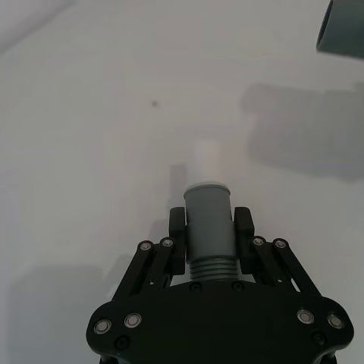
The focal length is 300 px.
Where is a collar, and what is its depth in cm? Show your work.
Location: (208, 216)
Edges: (187, 234), (234, 229)
Size in pixels = √((234 − 187)² + (234 − 229)²) = 47 px
Physical size ≈ 2.4 cm
Distance = focal length × physical size ÷ size in pixels = 300 × 2.4 ÷ 47 = 15.3 cm
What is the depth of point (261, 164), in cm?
18.5
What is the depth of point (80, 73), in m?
0.222
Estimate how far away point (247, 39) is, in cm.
23.6
